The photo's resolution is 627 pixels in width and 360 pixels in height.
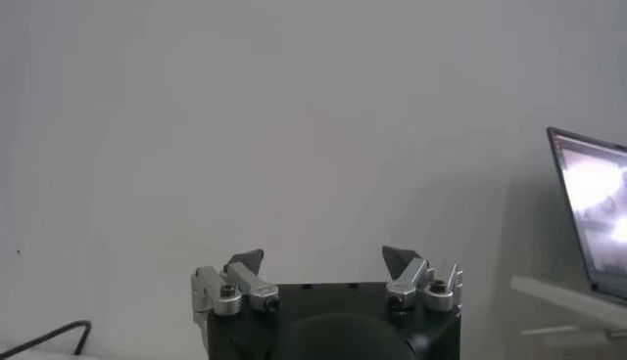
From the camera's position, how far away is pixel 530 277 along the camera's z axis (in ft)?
1.77

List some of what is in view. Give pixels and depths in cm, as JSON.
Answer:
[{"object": "laptop", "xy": [592, 211], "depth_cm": 45.3}]

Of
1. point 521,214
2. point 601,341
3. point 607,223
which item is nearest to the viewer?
point 601,341

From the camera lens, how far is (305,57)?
482mm

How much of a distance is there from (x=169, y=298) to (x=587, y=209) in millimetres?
610

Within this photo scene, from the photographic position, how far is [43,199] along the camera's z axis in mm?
454

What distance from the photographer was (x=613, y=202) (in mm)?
468

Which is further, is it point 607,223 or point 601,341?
point 607,223

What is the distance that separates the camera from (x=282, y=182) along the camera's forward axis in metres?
0.49

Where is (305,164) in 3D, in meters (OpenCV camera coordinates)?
(-0.018, -0.029, 0.495)

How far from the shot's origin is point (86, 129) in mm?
455

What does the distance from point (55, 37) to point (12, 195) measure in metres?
0.23

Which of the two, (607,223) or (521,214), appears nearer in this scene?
(607,223)

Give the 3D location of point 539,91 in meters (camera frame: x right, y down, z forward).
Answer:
(0.377, -0.157, 0.546)

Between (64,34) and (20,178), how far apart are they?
209mm

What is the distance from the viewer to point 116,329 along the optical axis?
46.5 centimetres

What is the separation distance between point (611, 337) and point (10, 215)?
784mm

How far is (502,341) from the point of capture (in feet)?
1.73
